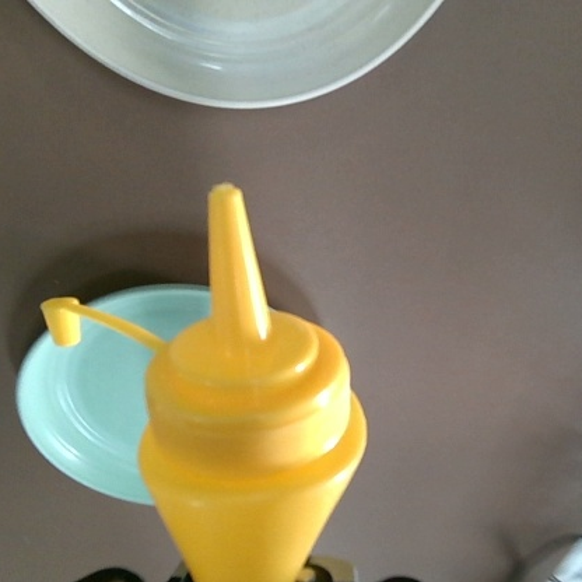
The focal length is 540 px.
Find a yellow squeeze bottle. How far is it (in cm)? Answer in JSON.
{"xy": [251, 451], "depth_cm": 8.7}
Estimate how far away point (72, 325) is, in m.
0.30
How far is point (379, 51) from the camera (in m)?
0.23
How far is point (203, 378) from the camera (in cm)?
8.9
